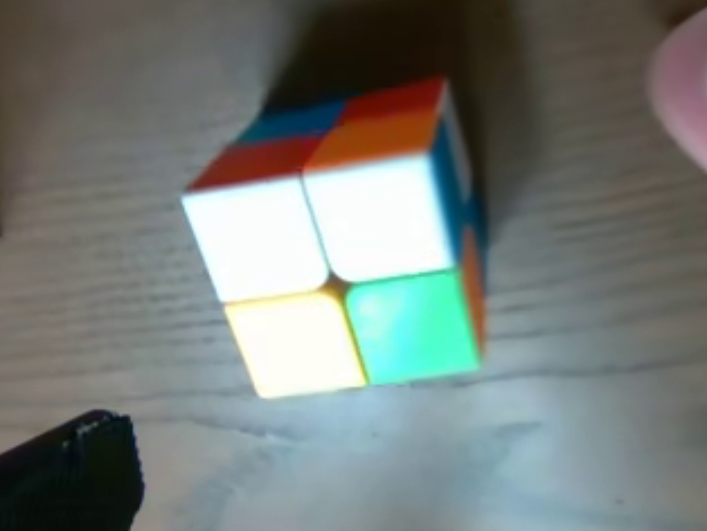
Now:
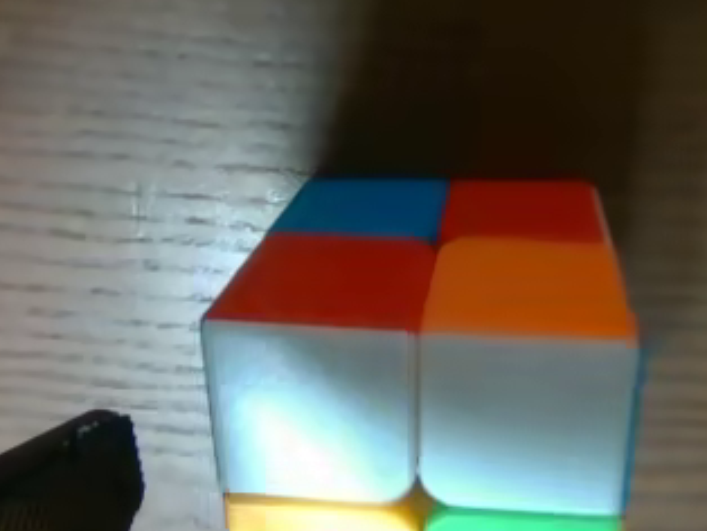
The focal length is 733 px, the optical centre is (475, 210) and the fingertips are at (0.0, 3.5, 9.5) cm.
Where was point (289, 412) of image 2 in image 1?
[245, 243]
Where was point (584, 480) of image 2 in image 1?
[425, 248]
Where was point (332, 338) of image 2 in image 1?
[255, 191]
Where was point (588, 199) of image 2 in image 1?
[439, 85]
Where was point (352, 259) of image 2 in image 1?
[272, 152]
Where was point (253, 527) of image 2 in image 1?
[245, 322]
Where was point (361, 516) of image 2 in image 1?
[305, 299]
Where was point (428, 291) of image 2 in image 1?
[313, 153]
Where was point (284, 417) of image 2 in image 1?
[243, 247]
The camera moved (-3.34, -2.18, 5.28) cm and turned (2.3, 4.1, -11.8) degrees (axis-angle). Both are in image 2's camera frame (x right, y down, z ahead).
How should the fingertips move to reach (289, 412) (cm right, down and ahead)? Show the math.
In image 1: (245, 243)
Lens distortion: small
Corrected for the turn = (245, 243) rotated by (-2.3, -4.1, 11.8) degrees = (181, 219)
Disparity in y = 219 − 412 = -193 px
Pixels from centre = 219 − 210 = 9 px
Depth = (focal length × move down − pixels from centre × move ahead) ÷ disparity = (733 × (-2.18) − 9 × 5.28) ÷ (-193) = (-1597.94 − 47.52) ÷ (-193) = -1645.46 ÷ (-193) = 8.5 cm
Right of the camera = (x − centre x) × depth ÷ focal length = (289 − 475) × 8.5 ÷ 733 = -2.2 cm
Down from the camera = (y − centre y) × depth ÷ focal length = (412 − 210) × 8.5 ÷ 733 = 2.3 cm
Offset = (right, down, depth) − fingertips = (-2.2, 2.3, 8.5) − (0.0, 3.5, 9.5) = (-2.2, -1.2, -1.0) cm
Is that point where the fingertips would close? maybe
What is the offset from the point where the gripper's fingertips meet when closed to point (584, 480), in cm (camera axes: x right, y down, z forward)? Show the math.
In image 1: (425, 248)
Lens distortion: small
Corrected for the turn = (425, 248) rotated by (-2.3, -4.1, 11.8) degrees = (362, 261)
Disparity in x = 362 − 584 = -222 px
Pixels from centre = 362 − 475 = -113 px
Depth = (focal length × move right − pixels from centre × move ahead) ÷ disparity = (733 × (-3.34) − (-113) × 5.28) ÷ (-222) = (-2448.22 − (-596.64)) ÷ (-222) = -1851.58 ÷ (-222) = 8.3 cm
Right of the camera = (x − centre x) × depth ÷ focal length = (584 − 475) × 8.3 ÷ 733 = 1.2 cm
Down from the camera = (y − centre y) × depth ÷ focal length = (480 − 210) × 8.3 ÷ 733 = 3.1 cm
Offset = (right, down, depth) − fingertips = (1.2, 3.1, 8.3) − (0.0, 3.5, 9.5) = (1.2, -0.4, -1.2) cm
Is that point where the fingertips would close? yes
